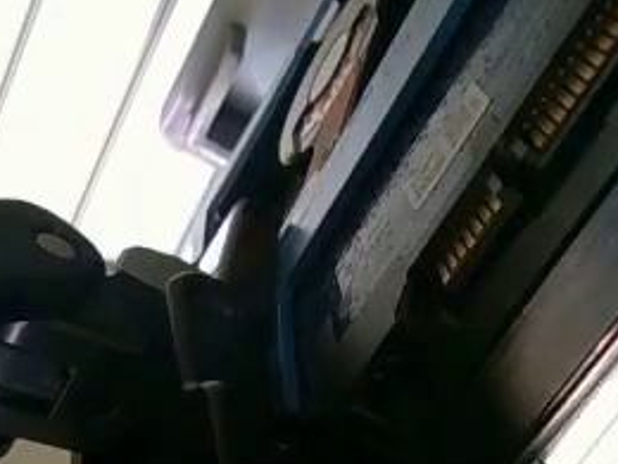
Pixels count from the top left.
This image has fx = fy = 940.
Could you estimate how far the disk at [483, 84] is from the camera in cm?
11.1 cm or so.
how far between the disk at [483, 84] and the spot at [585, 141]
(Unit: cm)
They're about 1.7 cm apart.
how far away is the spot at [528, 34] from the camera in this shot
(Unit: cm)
I'd estimate 10.7 cm.
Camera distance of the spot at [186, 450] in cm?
I'd estimate 8.9 cm.
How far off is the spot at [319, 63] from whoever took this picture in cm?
17.6 cm or so.
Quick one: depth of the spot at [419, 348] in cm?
Maybe 10.7 cm.
